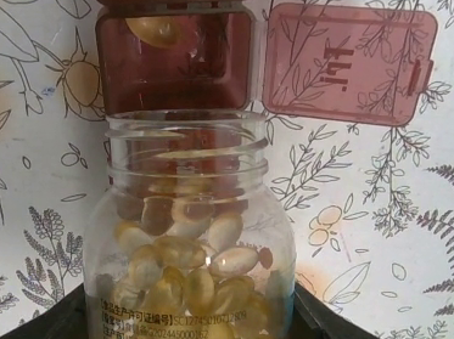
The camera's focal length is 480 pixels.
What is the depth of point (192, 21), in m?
0.115
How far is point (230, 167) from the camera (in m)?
0.101
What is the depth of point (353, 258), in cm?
19.6
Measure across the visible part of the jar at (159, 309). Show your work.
Physical span ~ 4.7 cm
Opposite edges: (89, 309), (291, 309)
Span in pixels = 291 - 89 = 202 px
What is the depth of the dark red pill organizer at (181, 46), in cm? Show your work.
Physical span ~ 7.8 cm
Opposite edges: (98, 16), (436, 31)
Span in pixels = sqrt((436 - 98)**2 + (31 - 16)**2) = 338 px
Depth = focal length * physical span / span in pixels = 480 * 7.8 / 338 = 11.1 cm
